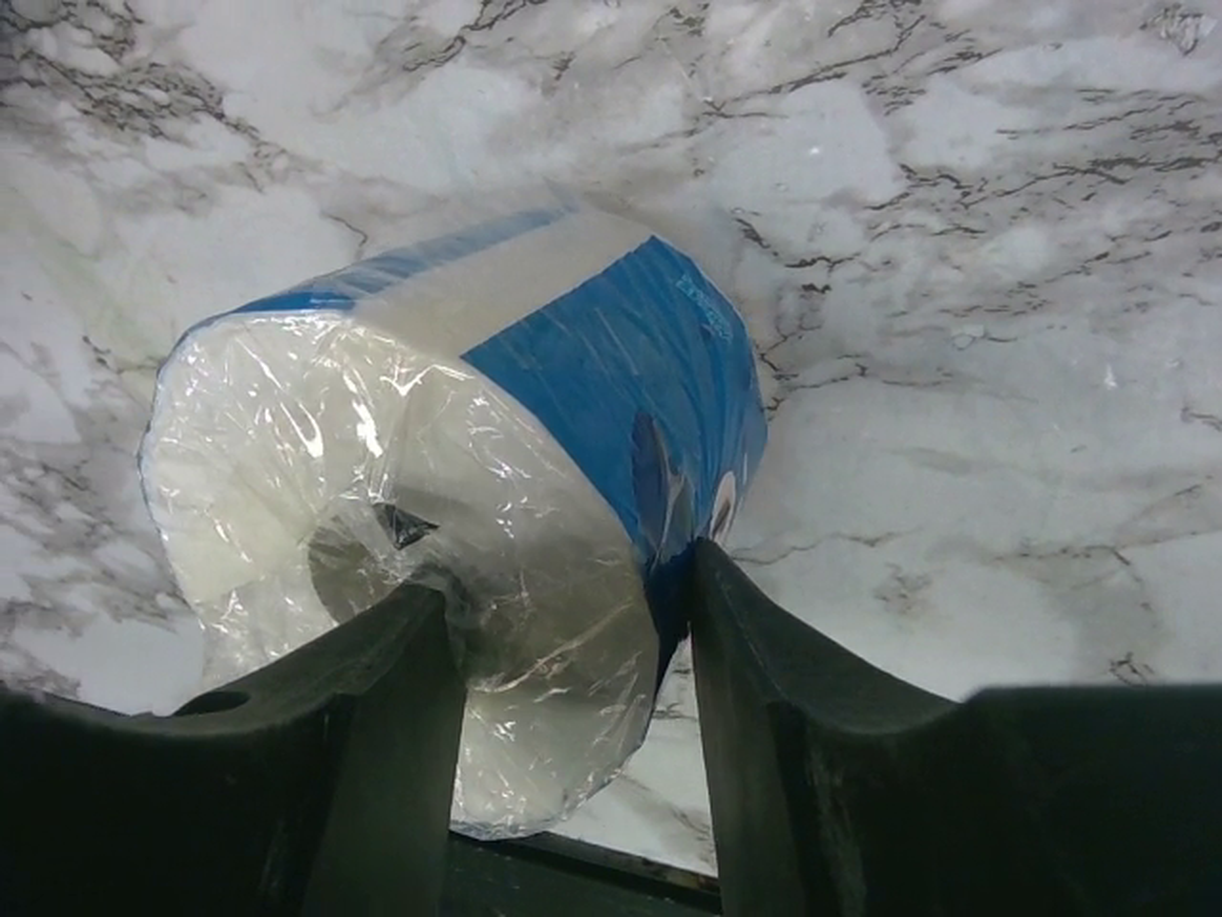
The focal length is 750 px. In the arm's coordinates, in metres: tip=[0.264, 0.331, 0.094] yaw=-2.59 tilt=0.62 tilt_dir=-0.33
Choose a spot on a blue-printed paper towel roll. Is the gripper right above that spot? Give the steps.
Blue-printed paper towel roll: pixel (506, 409)
Going straight down, the gripper lands at: (585, 561)
Offset right in the image ≈ 0.002 m
Offset up in the image ≈ 0.041 m
Image right, in the arm's axes = (cos(yaw), sin(yaw)) = (cos(-2.59), sin(-2.59)) = (-0.852, -0.524)
Image up, in the arm's axes = (-sin(yaw), cos(yaw)) = (0.524, -0.852)
Move = offset right × image right + offset up × image up = 0.002 × (-0.852, -0.524) + 0.041 × (0.524, -0.852) = (0.020, -0.036) m
New position = tip + move = (0.264, 0.331) + (0.020, -0.036) = (0.284, 0.295) m
Distance to move = √(0.020² + (-0.036)²) = 0.041 m
Lined up (within 0.02 m)? 0.041 ≥ 0.02, so no
